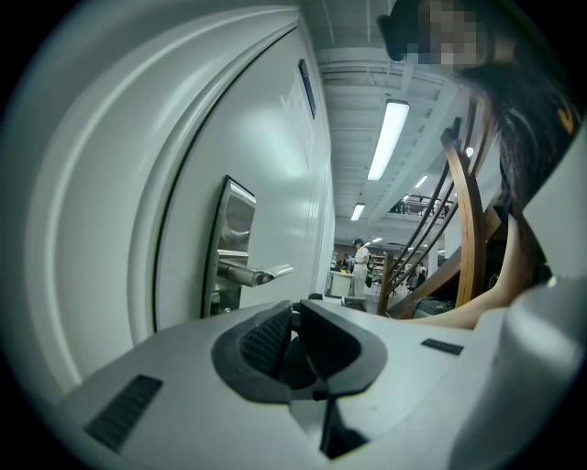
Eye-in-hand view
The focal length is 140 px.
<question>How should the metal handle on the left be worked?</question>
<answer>Grip the lever and press it down gently.</answer>
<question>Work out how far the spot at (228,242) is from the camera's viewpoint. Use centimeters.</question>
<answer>17.9 cm.</answer>
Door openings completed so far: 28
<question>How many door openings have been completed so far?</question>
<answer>28 door openings</answer>
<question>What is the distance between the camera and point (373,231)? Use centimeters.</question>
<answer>431.5 cm.</answer>
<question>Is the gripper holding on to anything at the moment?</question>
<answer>No, its black jaws don't appear to be holding anything.</answer>
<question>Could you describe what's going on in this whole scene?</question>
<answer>A gripper with black jaws faces a white door with a shiny metal lever handle. On the right, a person in dark clothing is close by, next to some curved wooden pieces. Behind them is a big indoor space with bright ceiling lights and someone in light clothing standing farther back.</answer>
